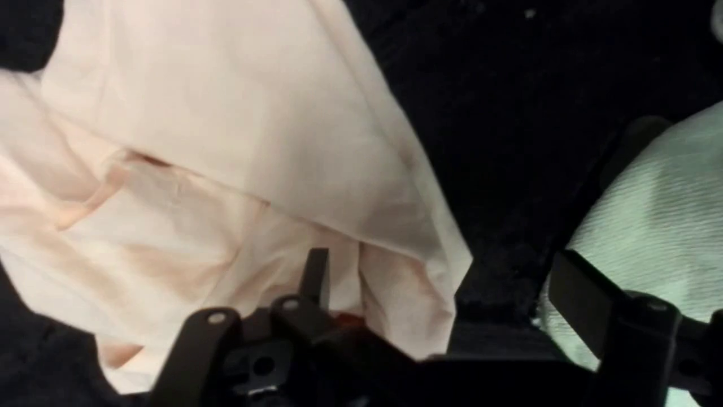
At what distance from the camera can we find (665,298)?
20.8 centimetres

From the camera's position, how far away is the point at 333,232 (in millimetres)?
178

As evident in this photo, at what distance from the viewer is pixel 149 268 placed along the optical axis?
16.9cm

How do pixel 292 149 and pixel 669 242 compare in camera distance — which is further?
pixel 669 242

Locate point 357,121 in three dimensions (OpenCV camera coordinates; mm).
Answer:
(-2, -35, 170)

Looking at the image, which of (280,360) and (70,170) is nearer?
(280,360)

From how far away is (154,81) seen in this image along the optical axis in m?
0.160

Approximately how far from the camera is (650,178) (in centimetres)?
20.5

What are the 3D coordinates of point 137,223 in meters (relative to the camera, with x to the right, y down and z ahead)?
(-0.088, 0.007, 0.161)

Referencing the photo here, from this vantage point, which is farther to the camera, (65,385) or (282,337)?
(65,385)

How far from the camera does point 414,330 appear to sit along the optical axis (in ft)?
0.596

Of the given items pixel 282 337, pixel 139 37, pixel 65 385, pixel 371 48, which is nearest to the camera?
pixel 282 337

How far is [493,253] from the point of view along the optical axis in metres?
0.239

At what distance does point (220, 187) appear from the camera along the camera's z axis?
17.3cm

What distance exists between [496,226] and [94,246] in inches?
7.64

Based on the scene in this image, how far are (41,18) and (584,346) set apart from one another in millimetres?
303

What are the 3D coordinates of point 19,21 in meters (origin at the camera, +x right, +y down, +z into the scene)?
(-0.143, -0.077, 0.173)

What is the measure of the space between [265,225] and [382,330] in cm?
6.8

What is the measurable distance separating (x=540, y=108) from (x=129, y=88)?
190 mm

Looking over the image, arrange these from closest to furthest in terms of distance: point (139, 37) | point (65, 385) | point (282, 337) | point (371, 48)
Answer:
point (282, 337), point (139, 37), point (371, 48), point (65, 385)

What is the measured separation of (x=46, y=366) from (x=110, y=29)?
185 mm

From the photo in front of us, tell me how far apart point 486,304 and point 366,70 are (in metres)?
0.156

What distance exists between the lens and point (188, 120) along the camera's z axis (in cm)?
16.3
